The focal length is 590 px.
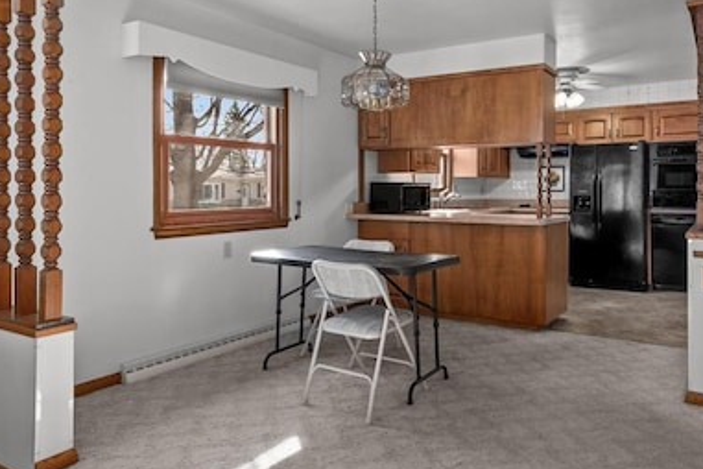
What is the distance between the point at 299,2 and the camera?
396cm

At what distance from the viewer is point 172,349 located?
13.6 ft

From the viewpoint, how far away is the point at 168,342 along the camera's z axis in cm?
414

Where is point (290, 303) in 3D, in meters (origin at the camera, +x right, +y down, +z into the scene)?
(-0.47, 0.54, 5.02)

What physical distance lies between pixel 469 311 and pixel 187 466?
9.52ft

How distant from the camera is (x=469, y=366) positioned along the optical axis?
388cm

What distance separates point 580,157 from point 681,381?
370cm

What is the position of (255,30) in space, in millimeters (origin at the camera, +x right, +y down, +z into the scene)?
(-724, -1579, 4591)

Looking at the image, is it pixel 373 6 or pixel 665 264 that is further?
pixel 665 264

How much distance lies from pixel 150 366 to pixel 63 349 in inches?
49.9

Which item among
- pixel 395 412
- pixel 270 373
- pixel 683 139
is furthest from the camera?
pixel 683 139

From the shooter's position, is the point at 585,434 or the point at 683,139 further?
the point at 683,139

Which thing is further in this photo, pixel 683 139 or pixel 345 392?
pixel 683 139

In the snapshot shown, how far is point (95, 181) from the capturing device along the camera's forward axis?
3.67 meters

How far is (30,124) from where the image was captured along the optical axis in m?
2.68

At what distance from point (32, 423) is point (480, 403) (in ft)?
6.72

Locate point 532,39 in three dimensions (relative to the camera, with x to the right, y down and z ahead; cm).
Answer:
(148, -159, 459)

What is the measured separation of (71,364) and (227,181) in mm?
2089

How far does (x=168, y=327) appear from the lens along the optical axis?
4137 mm

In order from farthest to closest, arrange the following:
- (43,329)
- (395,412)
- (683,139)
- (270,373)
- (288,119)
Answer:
(683,139), (288,119), (270,373), (395,412), (43,329)

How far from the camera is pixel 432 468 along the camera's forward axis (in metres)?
2.56

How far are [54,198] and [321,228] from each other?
2.81m

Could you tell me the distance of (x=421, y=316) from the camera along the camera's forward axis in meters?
5.20
